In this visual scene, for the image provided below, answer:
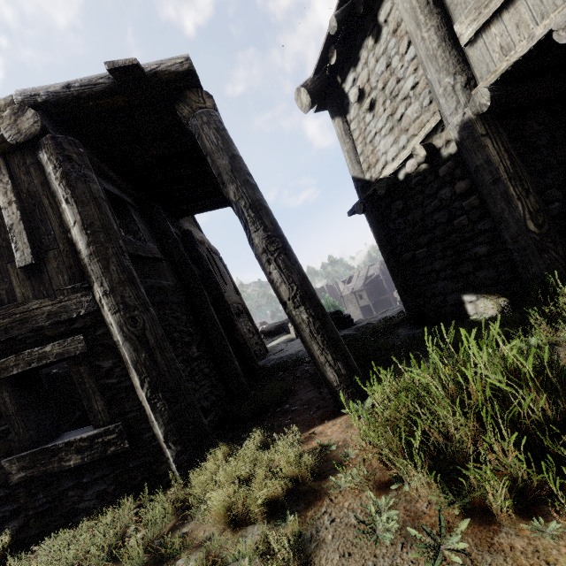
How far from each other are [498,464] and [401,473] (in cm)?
54

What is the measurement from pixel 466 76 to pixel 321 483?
17.2 feet

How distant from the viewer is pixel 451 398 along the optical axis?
2.03 metres

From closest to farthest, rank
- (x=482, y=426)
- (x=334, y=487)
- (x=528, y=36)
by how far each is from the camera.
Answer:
(x=482, y=426) < (x=334, y=487) < (x=528, y=36)

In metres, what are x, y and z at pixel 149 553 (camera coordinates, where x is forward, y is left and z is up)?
(2.21, 1.04, -2.11)

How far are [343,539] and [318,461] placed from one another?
0.88 metres

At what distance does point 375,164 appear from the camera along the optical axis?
6004mm

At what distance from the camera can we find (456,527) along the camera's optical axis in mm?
1396

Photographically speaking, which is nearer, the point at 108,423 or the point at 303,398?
the point at 108,423

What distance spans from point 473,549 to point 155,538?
225 cm

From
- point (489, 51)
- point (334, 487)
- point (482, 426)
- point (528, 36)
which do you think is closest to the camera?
point (482, 426)

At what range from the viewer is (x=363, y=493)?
6.31 feet

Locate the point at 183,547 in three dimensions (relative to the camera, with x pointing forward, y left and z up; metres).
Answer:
(2.11, 0.74, -1.98)

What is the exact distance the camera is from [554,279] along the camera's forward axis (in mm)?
3459

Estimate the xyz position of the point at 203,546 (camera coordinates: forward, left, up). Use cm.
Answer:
(187, 52, -173)

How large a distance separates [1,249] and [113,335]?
1968 millimetres

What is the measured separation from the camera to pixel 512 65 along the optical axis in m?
3.36

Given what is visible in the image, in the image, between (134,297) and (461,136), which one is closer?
(134,297)

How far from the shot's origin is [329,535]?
170 centimetres

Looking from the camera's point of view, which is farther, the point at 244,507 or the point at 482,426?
the point at 244,507

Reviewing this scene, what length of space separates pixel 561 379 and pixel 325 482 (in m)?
1.87

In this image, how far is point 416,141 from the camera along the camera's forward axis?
4.79m

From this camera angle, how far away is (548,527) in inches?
48.4
